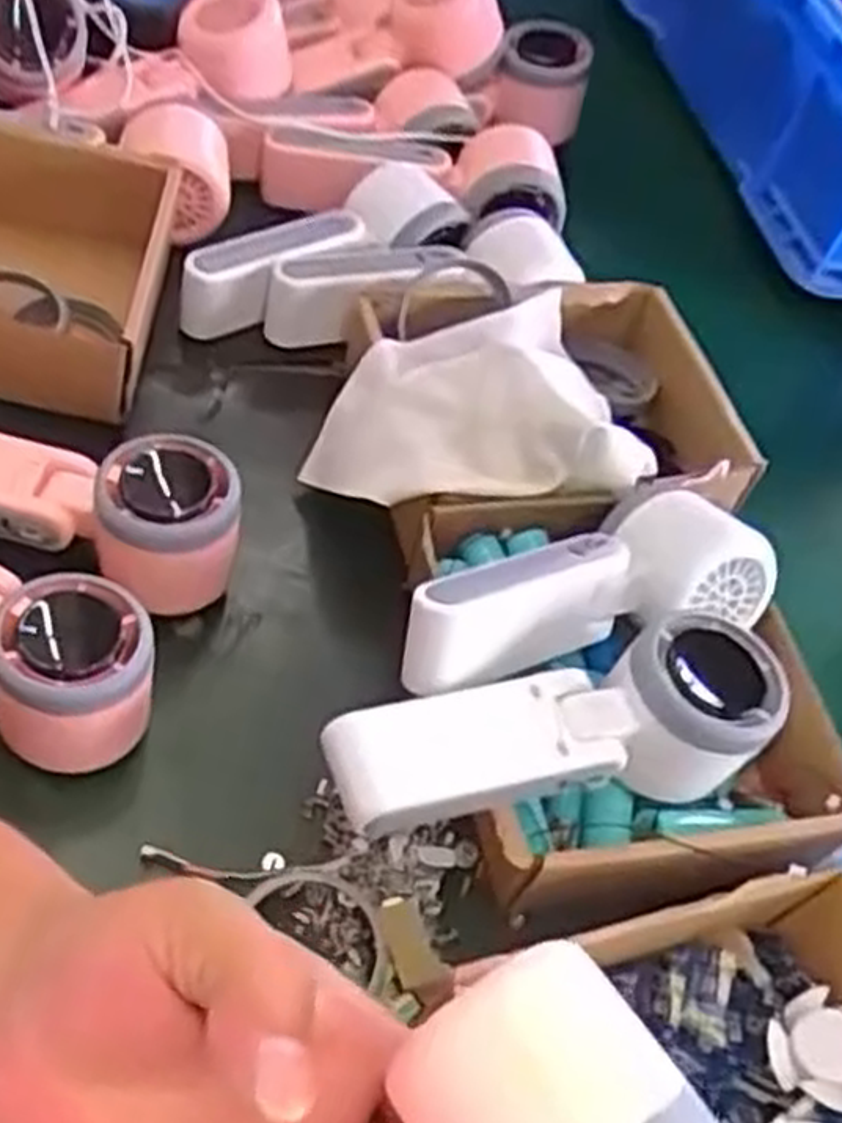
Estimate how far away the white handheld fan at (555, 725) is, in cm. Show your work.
Edges: (343, 811), (785, 676)
Real size ≈ 16.8 cm
Size in the image = √((785 - 343)² + (811 - 676)²) = 462 px
Focal length ≈ 1150 px
Depth = focal length × real size / size in the image = 1150 × 16.8 / 462 = 41.8 cm
